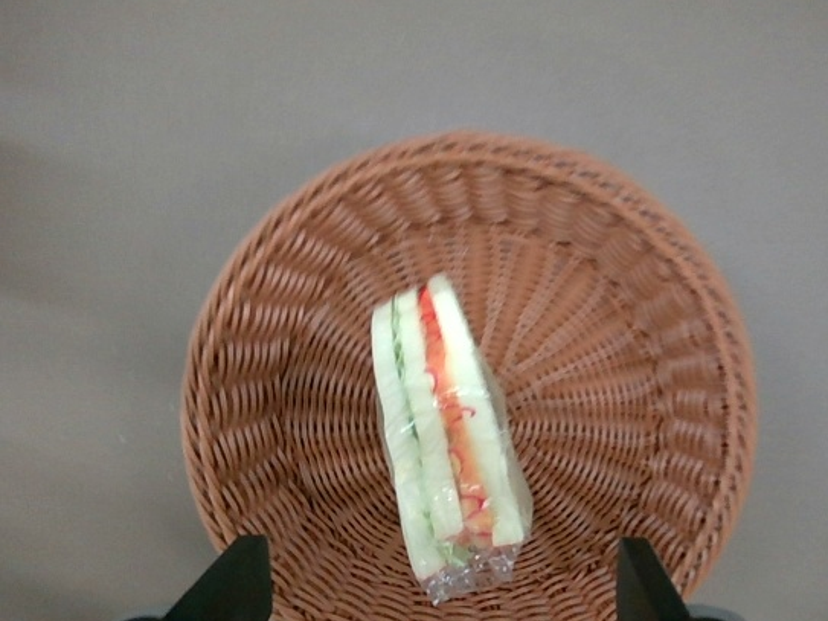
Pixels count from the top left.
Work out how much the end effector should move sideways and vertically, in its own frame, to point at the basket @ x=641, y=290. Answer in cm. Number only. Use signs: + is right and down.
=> (9.4, -6.1)
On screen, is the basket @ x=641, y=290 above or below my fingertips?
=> above
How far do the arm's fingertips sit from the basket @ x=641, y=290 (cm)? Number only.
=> 20.3
